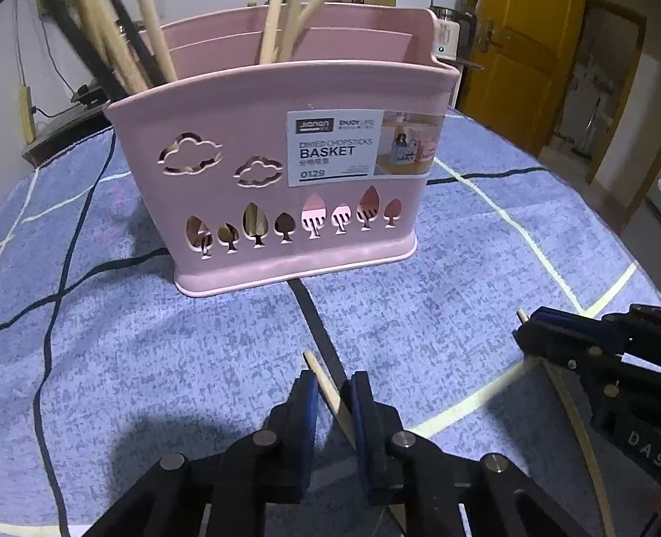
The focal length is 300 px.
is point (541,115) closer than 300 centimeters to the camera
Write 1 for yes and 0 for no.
1

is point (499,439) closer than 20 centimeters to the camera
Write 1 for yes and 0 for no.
1

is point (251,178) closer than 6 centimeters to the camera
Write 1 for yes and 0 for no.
0

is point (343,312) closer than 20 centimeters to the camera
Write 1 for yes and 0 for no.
1

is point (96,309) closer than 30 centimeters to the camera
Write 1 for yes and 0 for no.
1

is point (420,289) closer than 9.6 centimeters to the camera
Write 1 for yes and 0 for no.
0

